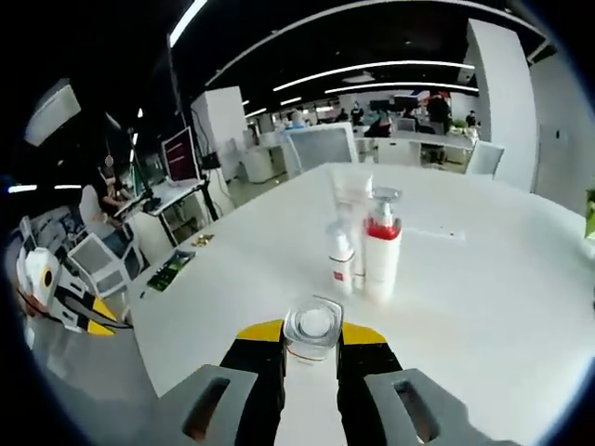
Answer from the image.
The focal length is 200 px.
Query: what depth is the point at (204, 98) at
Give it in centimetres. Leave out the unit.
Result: 315.0
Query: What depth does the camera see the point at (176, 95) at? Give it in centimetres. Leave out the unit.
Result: 39.6
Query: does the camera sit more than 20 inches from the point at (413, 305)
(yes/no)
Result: No
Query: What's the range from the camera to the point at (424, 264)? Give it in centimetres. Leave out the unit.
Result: 31.2
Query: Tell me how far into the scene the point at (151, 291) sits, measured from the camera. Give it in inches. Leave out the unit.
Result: 14.1
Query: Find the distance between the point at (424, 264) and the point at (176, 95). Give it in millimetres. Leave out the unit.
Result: 807
